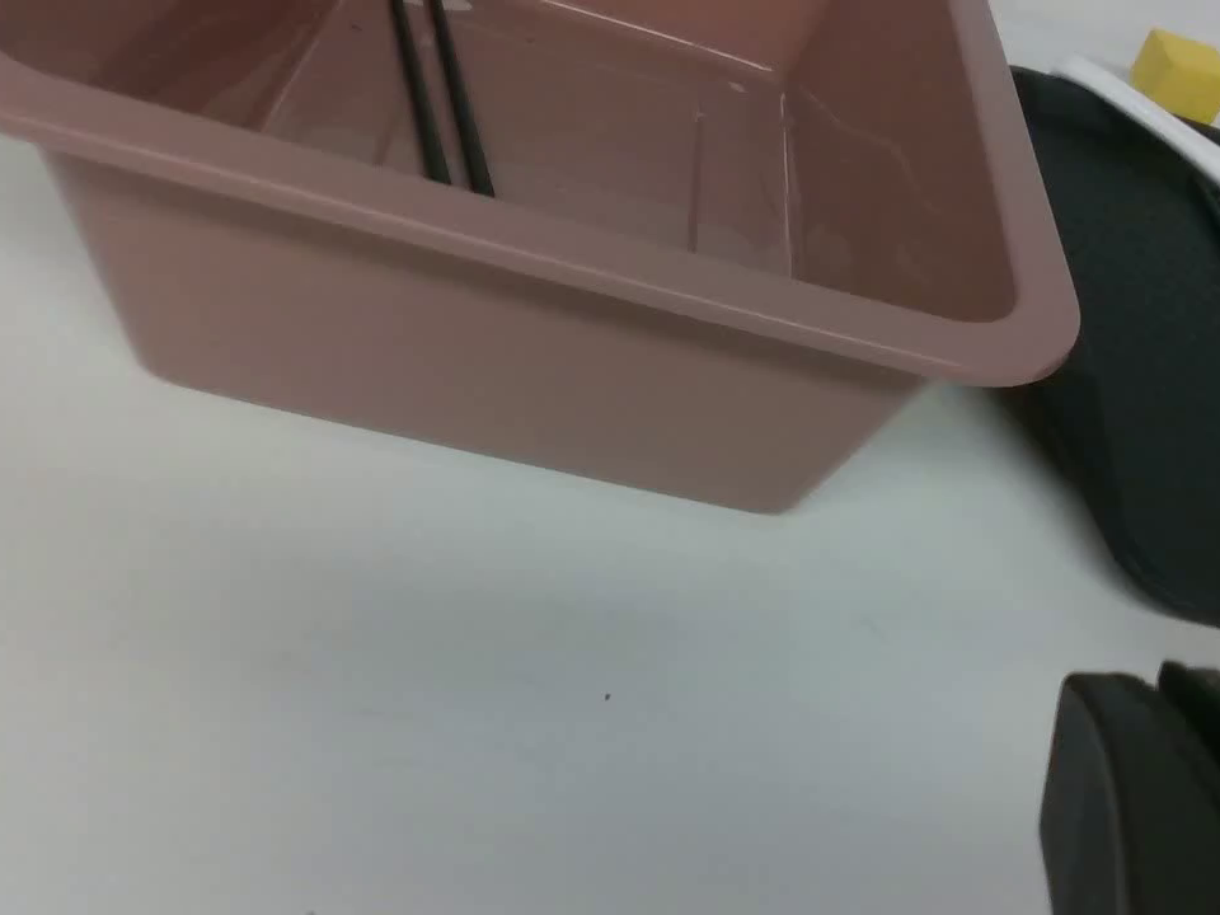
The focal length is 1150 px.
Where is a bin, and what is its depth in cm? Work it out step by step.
Pixel: (530, 334)
Edge pixels: (92, 256), (1061, 256)
Size in pixels = 1061 − 92 = 969 px
Real size ≈ 19.6 cm
Distance from the camera = focal length × real size / size in pixels = 1150 × 19.6 / 969 = 23.3 cm
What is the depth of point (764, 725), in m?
0.253
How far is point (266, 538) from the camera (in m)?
0.246
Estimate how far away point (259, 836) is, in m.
0.205
